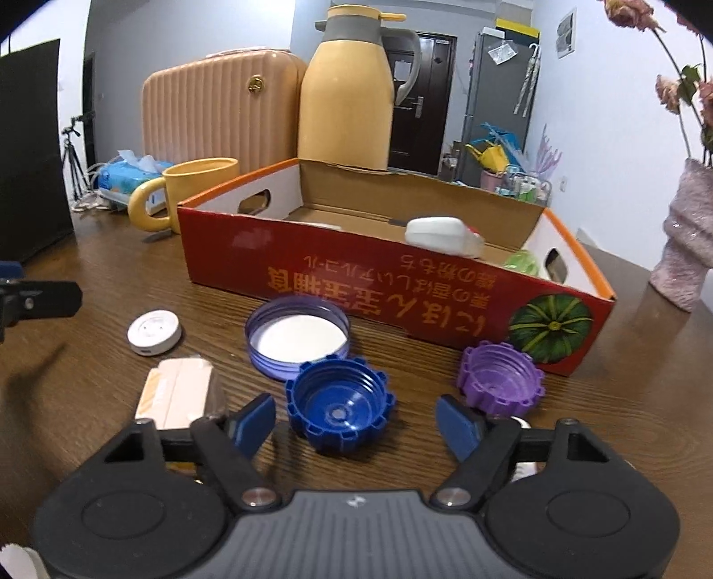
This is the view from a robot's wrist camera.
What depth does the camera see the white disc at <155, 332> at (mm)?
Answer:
Its depth is about 196 mm.
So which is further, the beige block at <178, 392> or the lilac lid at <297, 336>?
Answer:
The lilac lid sits farther back.
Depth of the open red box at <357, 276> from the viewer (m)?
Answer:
0.211 m or so.
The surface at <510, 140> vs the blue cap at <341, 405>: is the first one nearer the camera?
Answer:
no
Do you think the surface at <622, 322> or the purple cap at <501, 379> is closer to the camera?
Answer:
The purple cap at <501, 379> is closer to the camera.
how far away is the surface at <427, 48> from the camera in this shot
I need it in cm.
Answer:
Around 318.3 cm.
